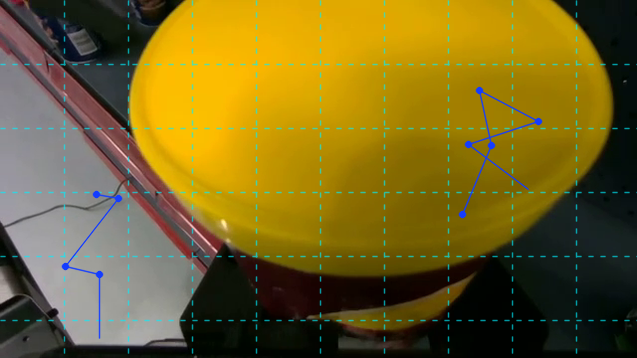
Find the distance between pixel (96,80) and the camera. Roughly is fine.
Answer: Estimated at 465mm.
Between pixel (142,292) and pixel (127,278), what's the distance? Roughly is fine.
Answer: I get 84mm.
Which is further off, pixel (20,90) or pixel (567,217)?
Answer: It would be pixel (20,90).
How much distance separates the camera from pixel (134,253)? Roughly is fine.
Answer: About 1216mm.
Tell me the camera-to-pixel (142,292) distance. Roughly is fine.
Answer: Depth: 1146mm.
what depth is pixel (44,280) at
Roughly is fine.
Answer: Looks like 1183mm.
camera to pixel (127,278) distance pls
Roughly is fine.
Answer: Estimated at 1172mm.
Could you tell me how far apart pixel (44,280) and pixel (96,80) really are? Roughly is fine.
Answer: They're about 1113mm apart.
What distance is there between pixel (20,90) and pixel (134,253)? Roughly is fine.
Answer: My estimate is 1141mm.
